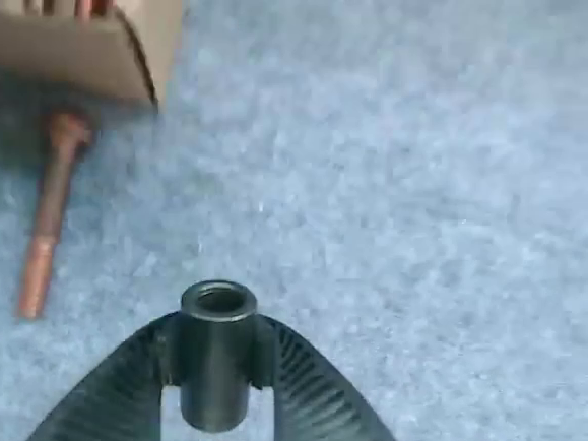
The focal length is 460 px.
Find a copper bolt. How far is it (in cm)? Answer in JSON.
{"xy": [70, 132], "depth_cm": 16.1}
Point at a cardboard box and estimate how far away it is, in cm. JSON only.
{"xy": [117, 55], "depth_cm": 13.8}
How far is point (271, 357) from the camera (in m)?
0.112
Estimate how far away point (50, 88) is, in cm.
17.3
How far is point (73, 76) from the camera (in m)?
0.163
